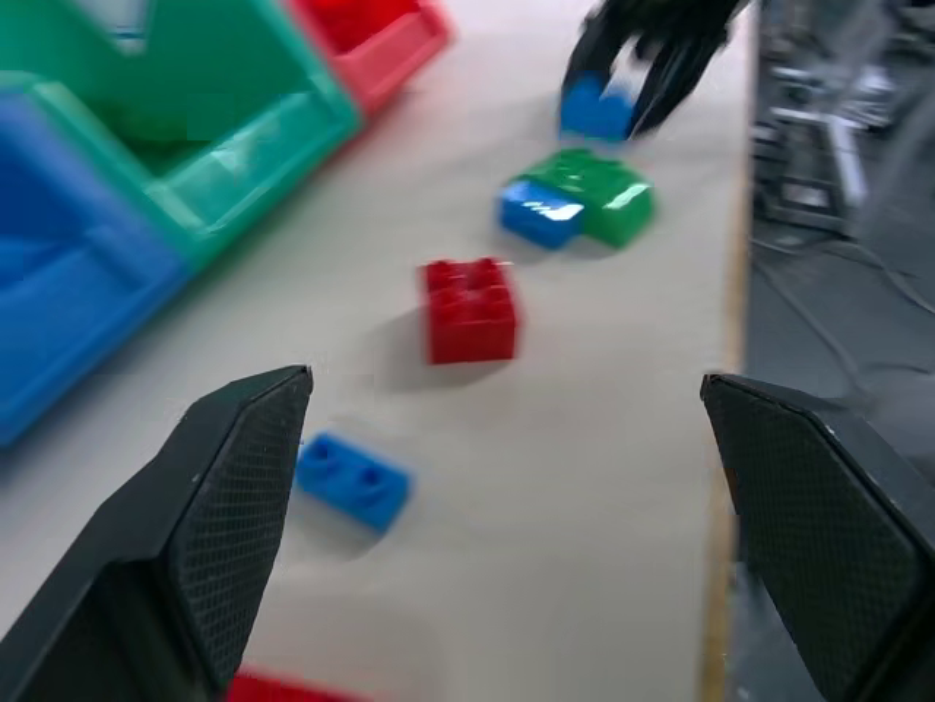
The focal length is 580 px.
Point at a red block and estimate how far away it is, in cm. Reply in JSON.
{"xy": [472, 307], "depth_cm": 19.7}
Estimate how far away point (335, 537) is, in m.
0.156
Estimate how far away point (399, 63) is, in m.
0.306
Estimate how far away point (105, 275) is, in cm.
17.3
